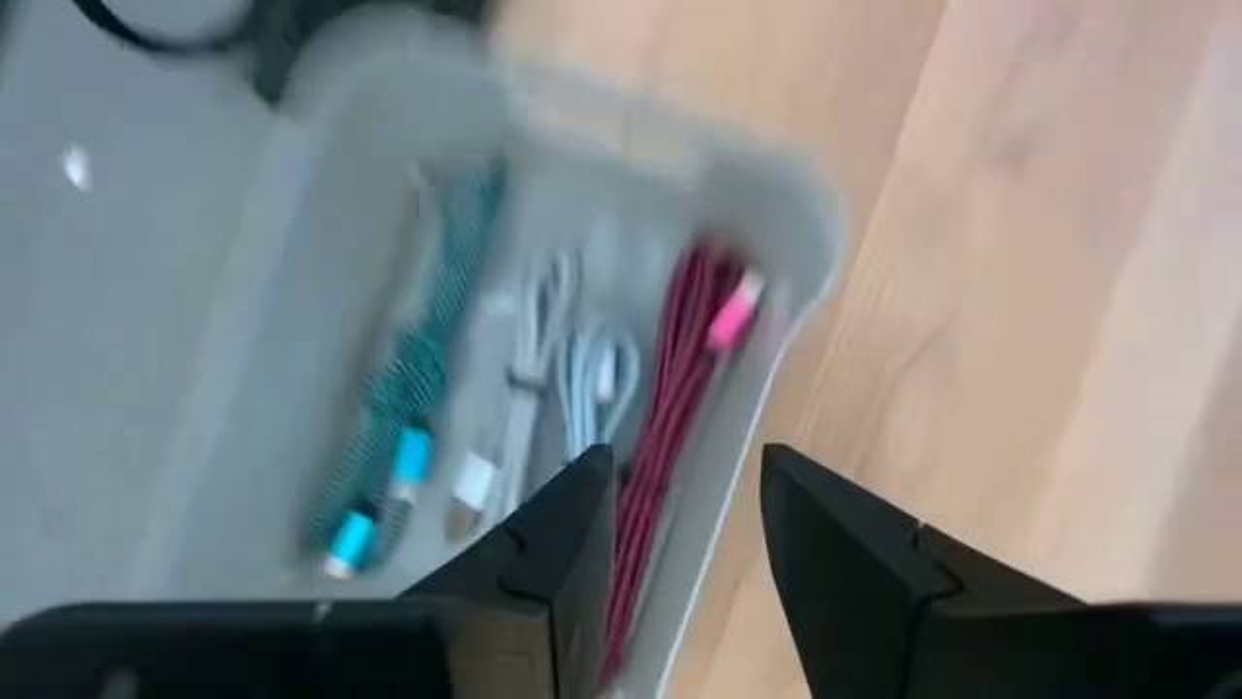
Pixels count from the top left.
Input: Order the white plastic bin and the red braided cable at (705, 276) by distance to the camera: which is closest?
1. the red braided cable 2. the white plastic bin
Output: 2
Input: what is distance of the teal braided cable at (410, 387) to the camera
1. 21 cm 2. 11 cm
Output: 1
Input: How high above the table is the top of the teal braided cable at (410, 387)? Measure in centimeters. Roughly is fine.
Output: 2 cm
